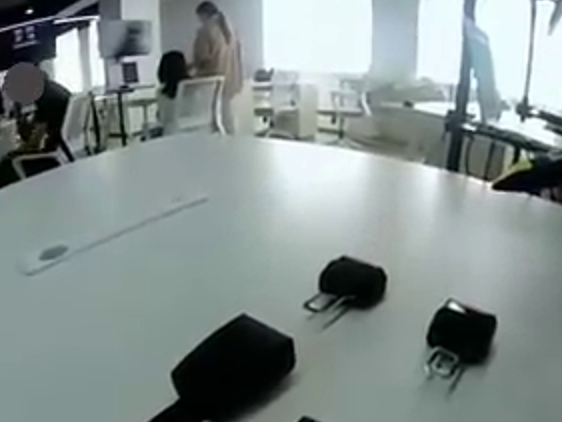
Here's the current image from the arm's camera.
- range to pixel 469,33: 942mm
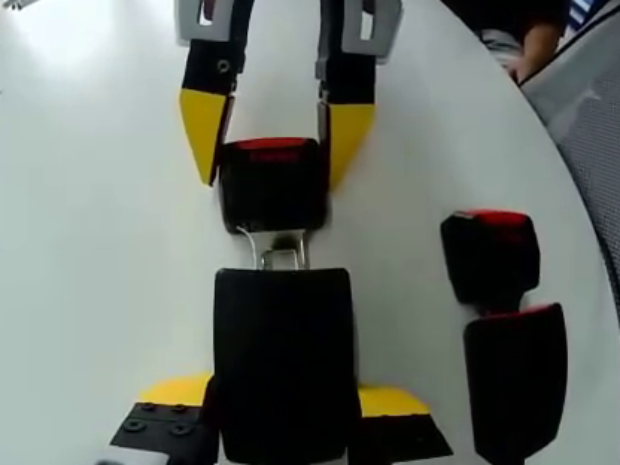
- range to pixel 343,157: 144mm
